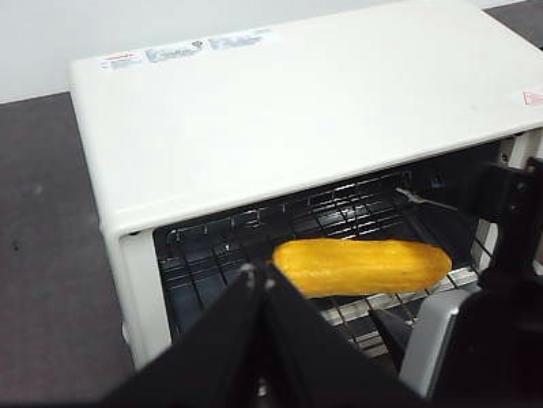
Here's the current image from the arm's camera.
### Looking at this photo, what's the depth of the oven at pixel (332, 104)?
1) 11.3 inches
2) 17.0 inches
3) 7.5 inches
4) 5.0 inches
2

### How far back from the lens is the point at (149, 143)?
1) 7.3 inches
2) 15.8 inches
2

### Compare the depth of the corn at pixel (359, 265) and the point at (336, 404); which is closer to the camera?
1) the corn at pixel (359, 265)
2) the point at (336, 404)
2

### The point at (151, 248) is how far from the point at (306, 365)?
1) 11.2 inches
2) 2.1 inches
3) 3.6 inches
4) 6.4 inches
1

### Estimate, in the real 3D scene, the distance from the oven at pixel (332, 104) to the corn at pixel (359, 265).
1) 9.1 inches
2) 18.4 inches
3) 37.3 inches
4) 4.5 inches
4

